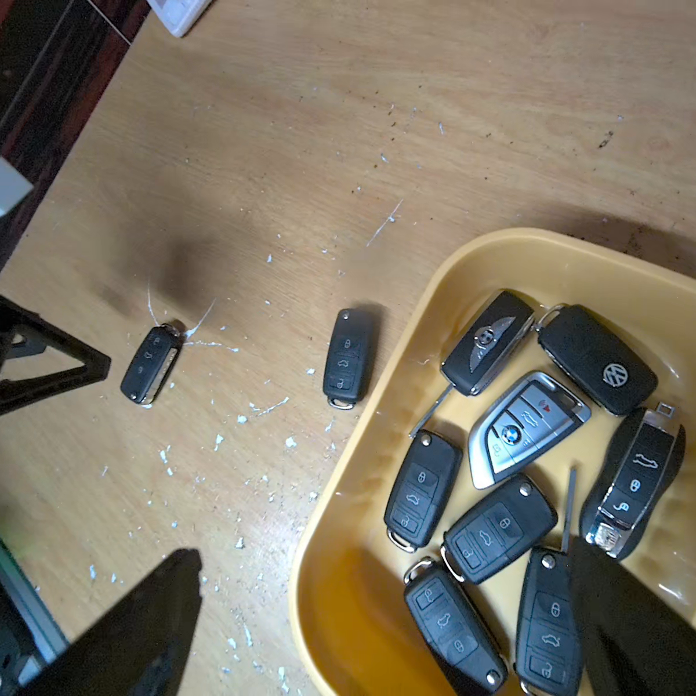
- left or right to line up w/ the silver BMW key seen at [536, 414]?
(A) left (B) right
- B
- From the hand camera, give the black VW key seen at [451, 624]'s vertical offset from the gripper centerline.
(A) down by 144 mm (B) up by 144 mm
- A
- does the tool need to go right to center on the car key seen at [513, 518]
(A) No (B) Yes
- B
- Which direction, left or right, aligns the end effector with the black VW key seen at [451, 624]?
(A) right (B) left
- A
- What forward distance along the gripper's axis separates the fingertips from the black VW key seen at [451, 624]?
(A) 69 mm (B) 161 mm (C) 45 mm (D) 105 mm
- A
- If the gripper moves 210 mm in the direction it points, is it still short of the silver BMW key seen at [536, 414], or not?
(A) Yes (B) No
- B
